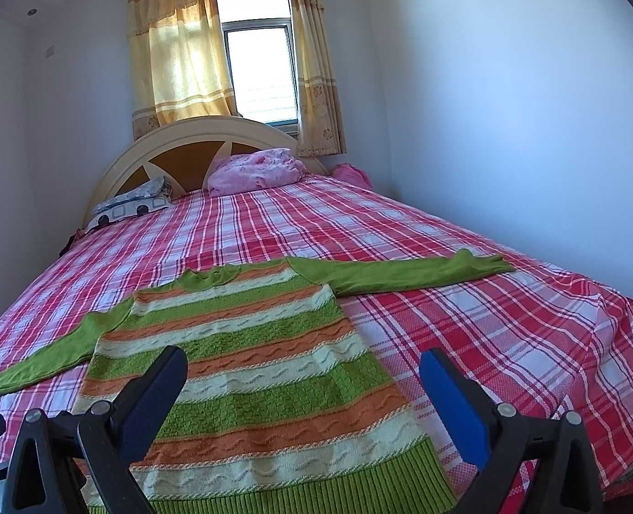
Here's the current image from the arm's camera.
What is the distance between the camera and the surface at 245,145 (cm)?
Roughly 175.1 centimetres.
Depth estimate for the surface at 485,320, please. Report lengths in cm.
I'd say 36.2 centimetres.
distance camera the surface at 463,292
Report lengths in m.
Somewhere near 0.432 metres.
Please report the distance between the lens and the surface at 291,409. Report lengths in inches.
Approximately 10.5 inches.
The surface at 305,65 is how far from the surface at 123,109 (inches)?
About 51.3 inches apart.
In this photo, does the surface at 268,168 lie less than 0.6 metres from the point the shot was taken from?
No
